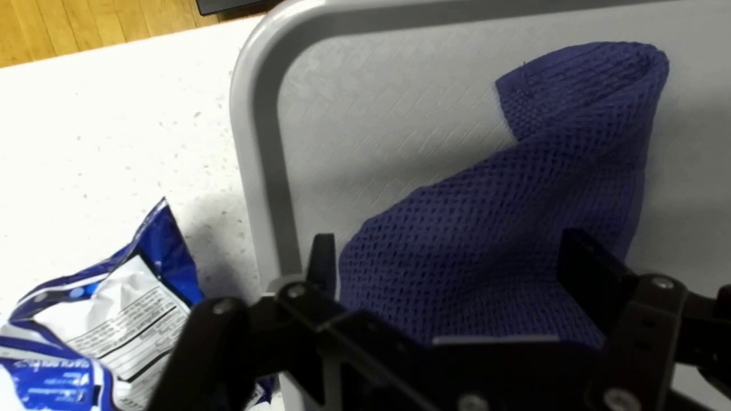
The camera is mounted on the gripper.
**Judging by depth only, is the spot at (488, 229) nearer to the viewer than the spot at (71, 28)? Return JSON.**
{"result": true}

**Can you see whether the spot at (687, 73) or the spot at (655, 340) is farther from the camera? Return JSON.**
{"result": "spot at (687, 73)"}

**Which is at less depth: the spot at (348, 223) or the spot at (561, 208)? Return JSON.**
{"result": "spot at (561, 208)"}

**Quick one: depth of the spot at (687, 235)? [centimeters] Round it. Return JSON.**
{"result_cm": 24}

